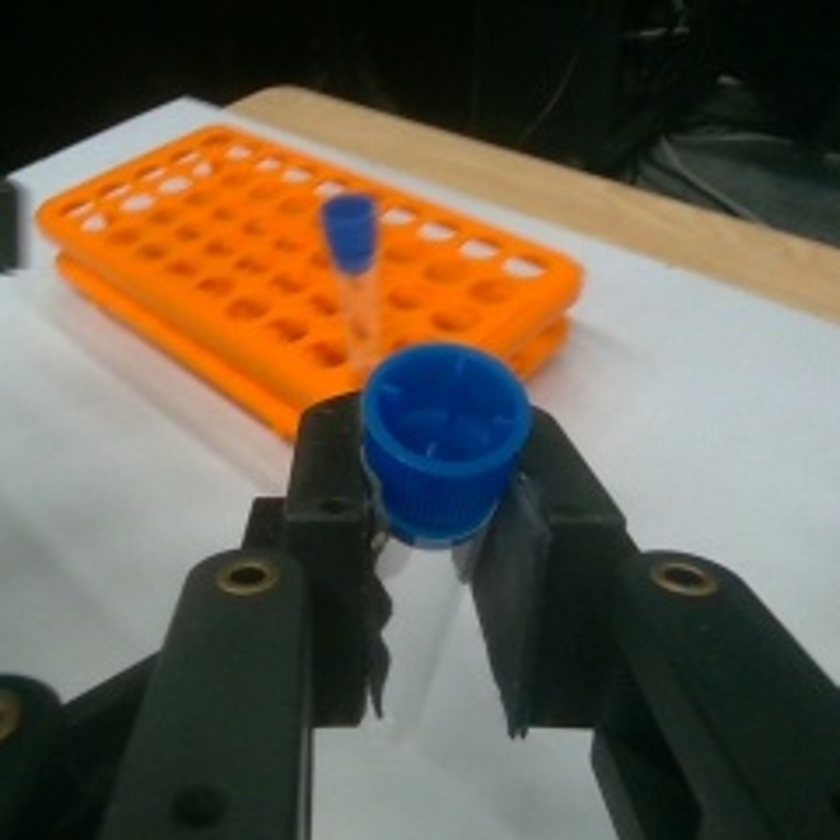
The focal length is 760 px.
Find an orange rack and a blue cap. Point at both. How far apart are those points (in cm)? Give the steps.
Orange rack: at (190, 236), depth ≈ 35.7 cm
Blue cap: at (446, 411), depth ≈ 8.6 cm
Gap across the image ≈ 11.9 cm
Depth gap = 35.7 - 8.6 = 27.1 cm
Distance = √(gap across the image² + depth gap²) = √(11.9² + 27.1²) = 29.6 cm
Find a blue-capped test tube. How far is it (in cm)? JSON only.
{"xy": [348, 211], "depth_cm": 21.4}
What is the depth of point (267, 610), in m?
0.064
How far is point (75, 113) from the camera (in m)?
1.204
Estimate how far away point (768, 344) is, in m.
0.330
